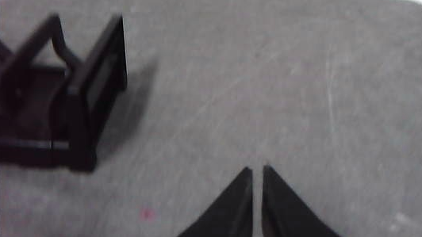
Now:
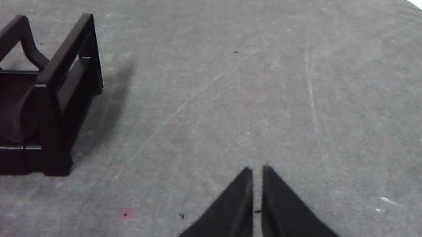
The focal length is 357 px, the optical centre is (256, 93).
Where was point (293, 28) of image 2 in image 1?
[315, 32]
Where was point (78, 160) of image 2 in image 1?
[102, 158]
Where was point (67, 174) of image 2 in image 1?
[92, 172]
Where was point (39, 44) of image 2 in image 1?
[67, 38]
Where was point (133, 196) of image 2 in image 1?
[154, 197]
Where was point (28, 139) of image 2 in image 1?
[56, 136]
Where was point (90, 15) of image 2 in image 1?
[120, 16]
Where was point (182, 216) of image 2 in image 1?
hidden
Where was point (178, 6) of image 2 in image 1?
[201, 3]
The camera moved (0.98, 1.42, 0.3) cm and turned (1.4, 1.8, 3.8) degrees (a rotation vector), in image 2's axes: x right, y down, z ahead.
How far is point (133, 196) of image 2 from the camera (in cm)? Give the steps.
Same point in image 1: (154, 197)
Lens distortion: small
With the camera's turn undone = (154, 197) rotated by (-1.4, -1.8, -3.8) degrees = (148, 215)
Shift in y = 215 − 196 = 19 px
Pixels from centre = 215 − 93 = 122 px
Depth = (focal length × move down − pixels from centre × move ahead) / shift = (357 × 1.42 − 122 × 0.3) / 19 = (506.94 − 36.6) / 19 = 470.34 / 19 = 24.8 cm
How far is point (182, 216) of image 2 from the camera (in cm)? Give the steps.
Same point in image 1: hidden, so can't triangulate
Depth by eye ≈ 24.2 cm
